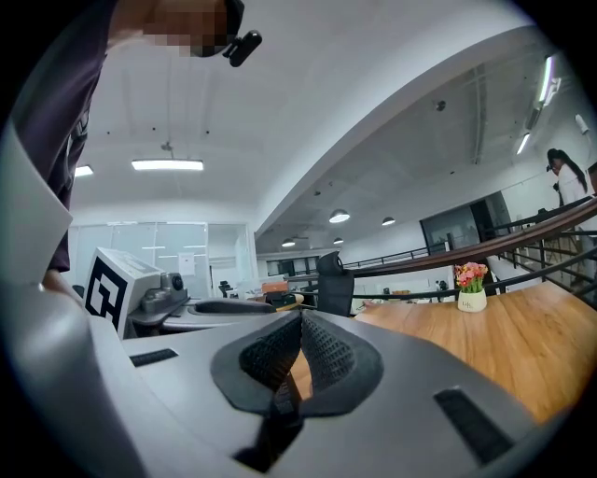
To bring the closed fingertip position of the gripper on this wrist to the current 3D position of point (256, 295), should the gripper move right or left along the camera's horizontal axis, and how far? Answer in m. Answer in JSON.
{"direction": "left", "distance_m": 0.470}

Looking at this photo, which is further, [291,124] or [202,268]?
[202,268]

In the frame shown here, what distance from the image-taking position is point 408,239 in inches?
201.78

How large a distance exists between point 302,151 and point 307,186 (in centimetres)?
48.9

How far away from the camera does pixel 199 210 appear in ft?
9.820

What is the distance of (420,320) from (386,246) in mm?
6429

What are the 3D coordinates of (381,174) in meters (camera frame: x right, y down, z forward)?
(2.604, -2.100, 3.934)

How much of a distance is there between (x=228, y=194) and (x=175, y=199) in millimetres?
1346

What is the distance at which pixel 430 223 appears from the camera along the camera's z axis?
15.085ft

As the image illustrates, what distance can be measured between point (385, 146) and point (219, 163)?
4.142 meters

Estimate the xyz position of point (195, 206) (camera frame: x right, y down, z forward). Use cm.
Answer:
(-256.7, -80.4, 296.4)

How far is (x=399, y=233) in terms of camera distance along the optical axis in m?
5.413

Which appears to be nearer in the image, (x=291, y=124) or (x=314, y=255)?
(x=291, y=124)

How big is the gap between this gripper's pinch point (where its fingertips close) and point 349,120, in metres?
1.626

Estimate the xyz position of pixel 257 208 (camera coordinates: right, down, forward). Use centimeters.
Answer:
(-106.7, -78.4, 346.1)

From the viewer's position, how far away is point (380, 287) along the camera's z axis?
5.953 meters

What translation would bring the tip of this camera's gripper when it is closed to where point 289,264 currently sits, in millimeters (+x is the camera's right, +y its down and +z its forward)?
(-445, 1056, 6018)

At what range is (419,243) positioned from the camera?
4.743 meters

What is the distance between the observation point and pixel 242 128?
2270mm

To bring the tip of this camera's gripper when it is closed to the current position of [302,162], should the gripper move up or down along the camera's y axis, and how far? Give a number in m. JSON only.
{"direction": "up", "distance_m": 1.084}

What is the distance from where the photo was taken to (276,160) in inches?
99.33

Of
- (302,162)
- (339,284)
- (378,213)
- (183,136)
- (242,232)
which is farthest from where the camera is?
(378,213)

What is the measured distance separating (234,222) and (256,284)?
7.198 feet

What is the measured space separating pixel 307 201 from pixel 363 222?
3.591m

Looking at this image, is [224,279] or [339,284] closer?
[339,284]

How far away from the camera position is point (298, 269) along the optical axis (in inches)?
246.19

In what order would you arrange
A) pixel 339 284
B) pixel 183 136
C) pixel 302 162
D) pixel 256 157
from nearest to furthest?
pixel 339 284 → pixel 302 162 → pixel 183 136 → pixel 256 157
